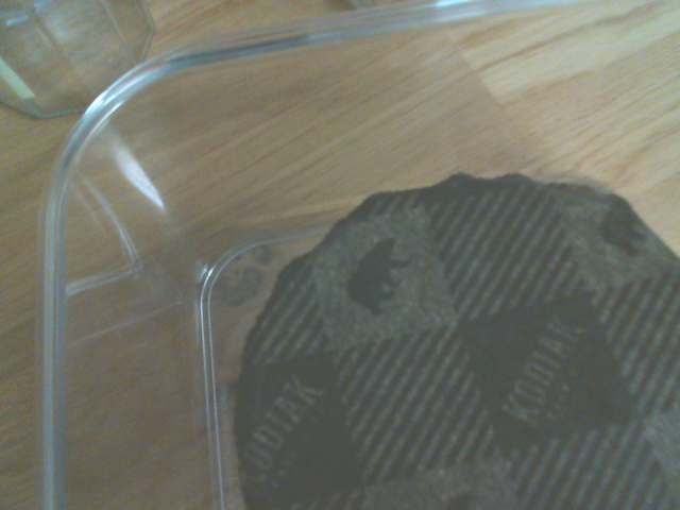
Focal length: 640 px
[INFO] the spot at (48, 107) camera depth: 24 cm
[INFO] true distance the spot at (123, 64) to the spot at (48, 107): 3 cm
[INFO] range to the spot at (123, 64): 23 cm
